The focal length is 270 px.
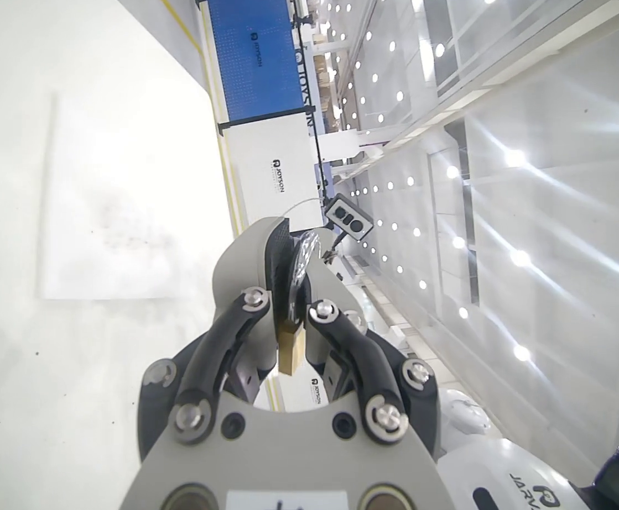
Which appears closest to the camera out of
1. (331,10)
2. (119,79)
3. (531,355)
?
(119,79)

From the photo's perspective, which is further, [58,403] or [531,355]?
[531,355]

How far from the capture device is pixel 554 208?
11.431 feet

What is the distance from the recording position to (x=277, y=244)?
11.7cm

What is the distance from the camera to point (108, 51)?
29.1cm

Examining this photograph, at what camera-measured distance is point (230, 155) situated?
3.116 metres

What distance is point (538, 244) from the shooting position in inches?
148.88

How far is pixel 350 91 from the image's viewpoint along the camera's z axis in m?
6.149

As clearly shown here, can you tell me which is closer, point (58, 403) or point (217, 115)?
point (58, 403)

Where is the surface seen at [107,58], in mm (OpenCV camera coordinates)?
(-253, -246, 289)

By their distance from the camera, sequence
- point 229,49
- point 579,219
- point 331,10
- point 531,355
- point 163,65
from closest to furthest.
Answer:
point 163,65, point 229,49, point 579,219, point 531,355, point 331,10

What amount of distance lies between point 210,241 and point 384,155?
6432mm

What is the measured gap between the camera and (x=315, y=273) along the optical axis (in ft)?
0.373

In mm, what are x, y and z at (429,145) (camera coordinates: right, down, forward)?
(2311, -2113, 5049)

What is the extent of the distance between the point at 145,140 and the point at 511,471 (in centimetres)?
74.4

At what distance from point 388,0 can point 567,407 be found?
738.9 cm

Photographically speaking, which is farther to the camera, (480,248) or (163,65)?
(480,248)

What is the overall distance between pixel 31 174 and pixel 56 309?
11.7 cm

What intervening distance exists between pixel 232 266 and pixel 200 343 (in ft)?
0.111

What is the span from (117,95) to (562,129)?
4670 mm

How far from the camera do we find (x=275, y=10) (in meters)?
2.753

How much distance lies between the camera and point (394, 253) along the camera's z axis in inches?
271.24

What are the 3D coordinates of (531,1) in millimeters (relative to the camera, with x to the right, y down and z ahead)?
(2670, -3015, 2775)
